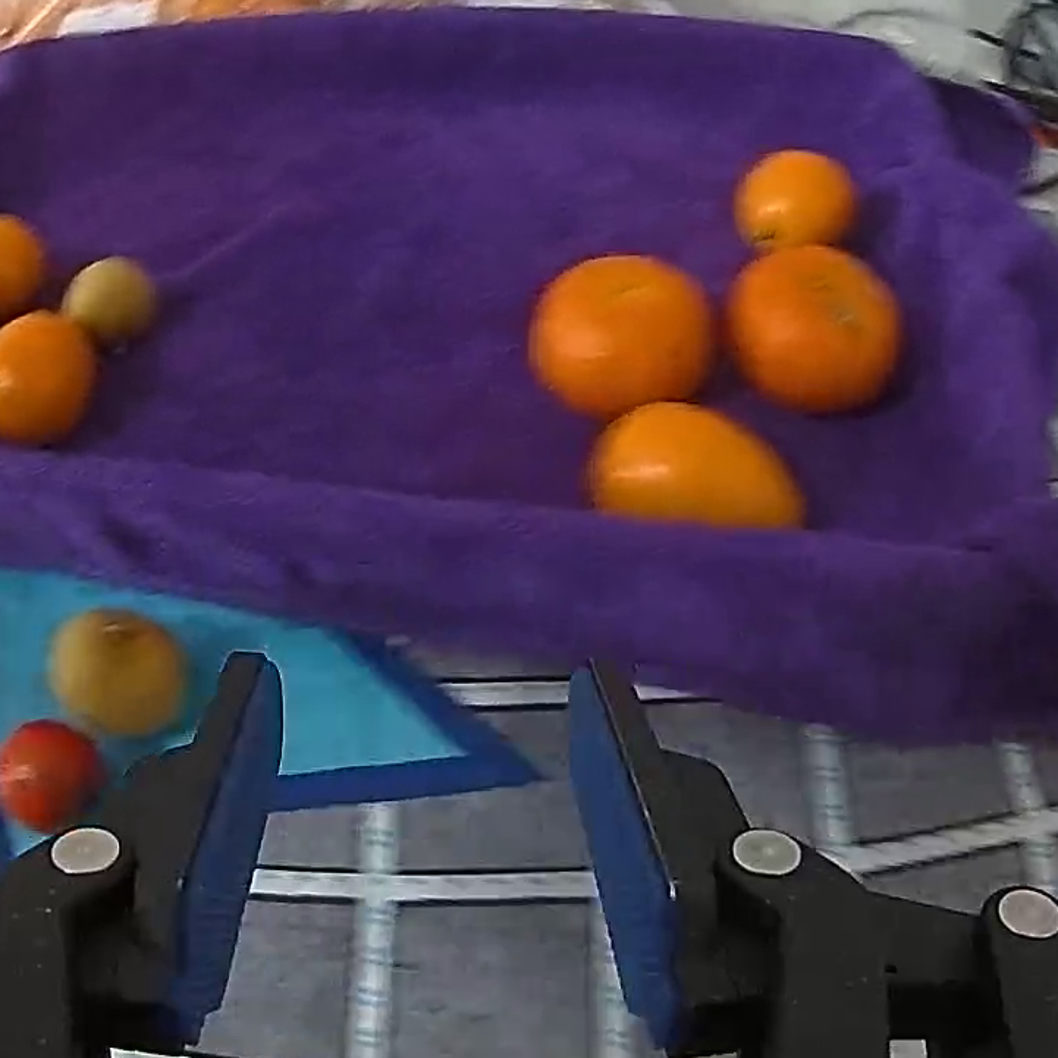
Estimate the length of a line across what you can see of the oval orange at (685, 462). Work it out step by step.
Real size ≈ 3.9 cm
Edges: (593, 454), (789, 473)
Size in pixels = √((789 − 593)² + (473 − 454)²) = 197 px
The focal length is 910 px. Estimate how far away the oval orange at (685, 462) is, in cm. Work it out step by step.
Depth = focal length × real size ÷ size in pixels = 910 × 3.9 ÷ 197 = 18.0 cm
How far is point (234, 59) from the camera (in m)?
0.307
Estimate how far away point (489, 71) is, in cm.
29.1
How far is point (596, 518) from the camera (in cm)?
15.5
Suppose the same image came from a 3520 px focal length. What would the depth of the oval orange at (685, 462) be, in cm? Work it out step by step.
Depth = focal length × real size ÷ size in pixels = 3520 × 3.9 ÷ 197 = 69.7 cm
